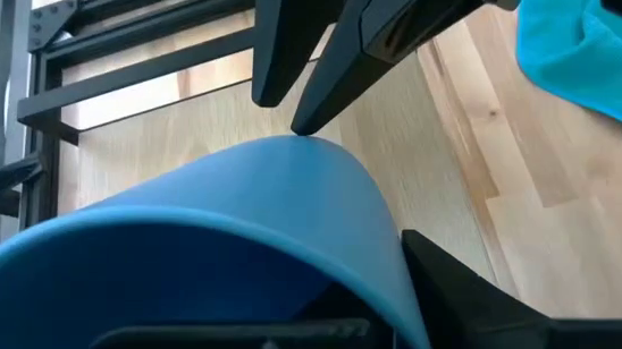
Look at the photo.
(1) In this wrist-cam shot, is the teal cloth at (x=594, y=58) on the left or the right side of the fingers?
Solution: Right!
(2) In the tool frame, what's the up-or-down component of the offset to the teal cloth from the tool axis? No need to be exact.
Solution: The teal cloth is 0.05 m up.
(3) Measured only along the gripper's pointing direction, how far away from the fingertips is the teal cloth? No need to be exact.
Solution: Looks like 0.23 m.
